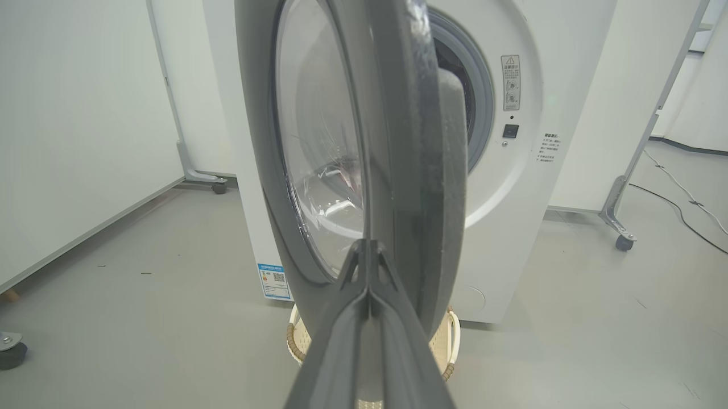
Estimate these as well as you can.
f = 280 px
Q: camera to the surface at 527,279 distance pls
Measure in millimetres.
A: The surface at 527,279 sits about 774mm away.
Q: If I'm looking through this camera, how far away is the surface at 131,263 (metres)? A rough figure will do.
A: It's 0.65m away.
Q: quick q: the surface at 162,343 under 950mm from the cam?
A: Yes
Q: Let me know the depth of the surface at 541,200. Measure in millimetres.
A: 461mm from the camera.
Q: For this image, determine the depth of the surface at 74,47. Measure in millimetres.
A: 618mm from the camera.
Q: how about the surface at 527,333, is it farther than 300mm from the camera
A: Yes
